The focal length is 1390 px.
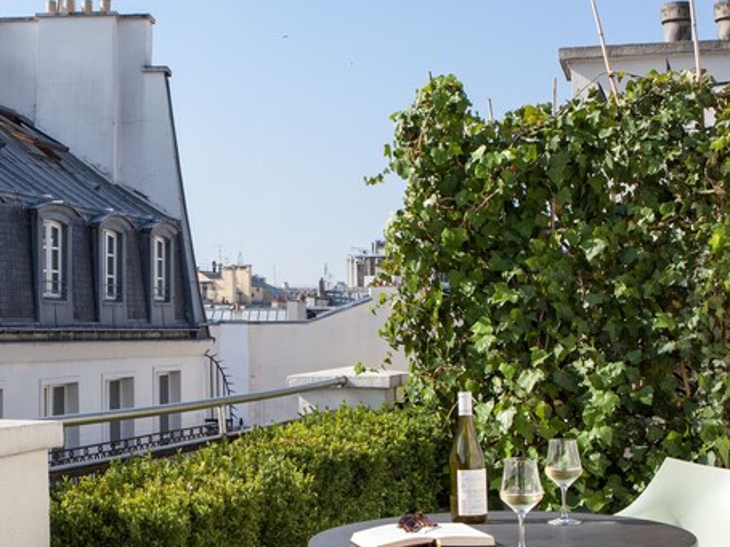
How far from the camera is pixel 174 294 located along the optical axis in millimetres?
23147

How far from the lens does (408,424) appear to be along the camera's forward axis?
5927 millimetres

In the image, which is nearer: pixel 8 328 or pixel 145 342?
pixel 8 328

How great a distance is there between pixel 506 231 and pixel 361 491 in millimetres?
1532

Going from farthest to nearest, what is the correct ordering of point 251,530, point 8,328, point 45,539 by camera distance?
point 8,328
point 251,530
point 45,539

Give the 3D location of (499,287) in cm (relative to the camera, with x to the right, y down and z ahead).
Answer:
(58, 6, 608)

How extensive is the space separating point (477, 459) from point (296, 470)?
0.74 m

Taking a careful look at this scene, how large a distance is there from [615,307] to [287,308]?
2761 centimetres

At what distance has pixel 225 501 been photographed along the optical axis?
12.3 feet

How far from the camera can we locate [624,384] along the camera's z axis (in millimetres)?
5969

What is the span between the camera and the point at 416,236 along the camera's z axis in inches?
247

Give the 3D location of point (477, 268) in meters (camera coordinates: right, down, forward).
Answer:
(0.49, -0.02, 6.18)

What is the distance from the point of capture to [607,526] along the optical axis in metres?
3.95

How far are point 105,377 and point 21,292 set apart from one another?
252 centimetres

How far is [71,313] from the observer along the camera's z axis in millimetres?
19736

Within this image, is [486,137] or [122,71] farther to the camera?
[122,71]

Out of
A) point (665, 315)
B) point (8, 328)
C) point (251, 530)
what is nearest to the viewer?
point (251, 530)

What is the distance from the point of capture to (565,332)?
6080mm

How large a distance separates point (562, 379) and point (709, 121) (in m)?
1.44

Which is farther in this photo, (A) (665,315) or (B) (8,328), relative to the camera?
(B) (8,328)

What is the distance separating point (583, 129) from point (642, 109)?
258 mm

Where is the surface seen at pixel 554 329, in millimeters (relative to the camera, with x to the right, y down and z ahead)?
(817, 244, 6077)

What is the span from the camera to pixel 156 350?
22.2 meters
